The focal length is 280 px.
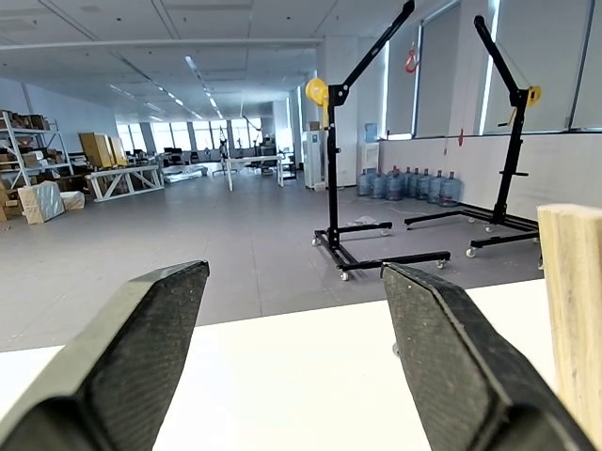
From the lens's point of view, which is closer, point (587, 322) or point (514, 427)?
point (514, 427)

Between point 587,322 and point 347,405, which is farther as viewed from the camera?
point 347,405

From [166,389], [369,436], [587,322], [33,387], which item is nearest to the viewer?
[33,387]

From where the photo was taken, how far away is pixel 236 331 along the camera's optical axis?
44.7 cm

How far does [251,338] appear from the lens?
42.8cm

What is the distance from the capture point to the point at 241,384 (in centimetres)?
35.1

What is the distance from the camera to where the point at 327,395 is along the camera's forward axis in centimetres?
32.9

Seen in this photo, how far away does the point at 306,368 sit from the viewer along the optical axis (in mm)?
368

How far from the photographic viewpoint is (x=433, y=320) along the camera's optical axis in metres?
0.068

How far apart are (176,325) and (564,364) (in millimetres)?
222

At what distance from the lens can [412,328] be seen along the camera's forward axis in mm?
78

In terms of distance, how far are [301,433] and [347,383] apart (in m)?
0.080

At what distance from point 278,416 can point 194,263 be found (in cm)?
28.2

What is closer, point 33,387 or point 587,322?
point 33,387

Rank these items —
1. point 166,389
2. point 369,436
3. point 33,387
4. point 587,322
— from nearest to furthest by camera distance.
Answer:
point 33,387 < point 166,389 < point 587,322 < point 369,436

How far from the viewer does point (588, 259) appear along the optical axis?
5.66 inches

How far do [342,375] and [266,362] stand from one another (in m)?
0.102

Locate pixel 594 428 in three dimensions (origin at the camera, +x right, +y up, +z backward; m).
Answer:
(0.168, -0.106, -0.158)

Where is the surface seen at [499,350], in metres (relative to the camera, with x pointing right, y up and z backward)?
(0.037, -0.020, -0.054)

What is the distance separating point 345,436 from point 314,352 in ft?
0.395

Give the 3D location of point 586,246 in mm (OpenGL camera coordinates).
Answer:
(144, -1, -143)

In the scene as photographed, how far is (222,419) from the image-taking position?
0.309 meters

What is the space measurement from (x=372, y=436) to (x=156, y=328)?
0.958 feet
